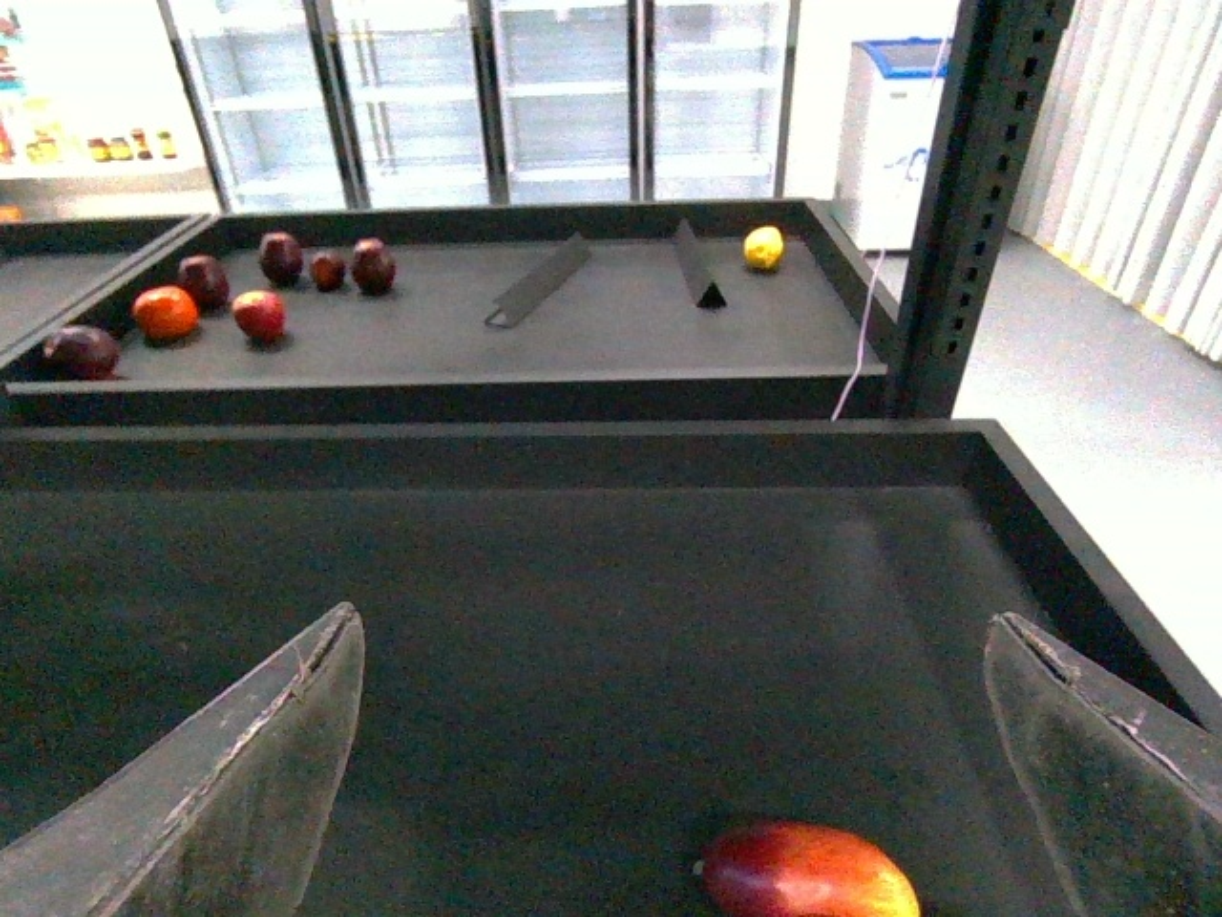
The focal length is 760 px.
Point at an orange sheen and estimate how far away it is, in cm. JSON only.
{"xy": [806, 874], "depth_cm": 44.3}
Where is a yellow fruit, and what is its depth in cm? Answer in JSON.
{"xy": [764, 247], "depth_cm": 131.1}
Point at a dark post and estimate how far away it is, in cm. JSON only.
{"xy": [965, 213], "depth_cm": 69.0}
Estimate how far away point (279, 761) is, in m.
0.076
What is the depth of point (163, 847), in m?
0.061
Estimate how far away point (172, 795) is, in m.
0.066
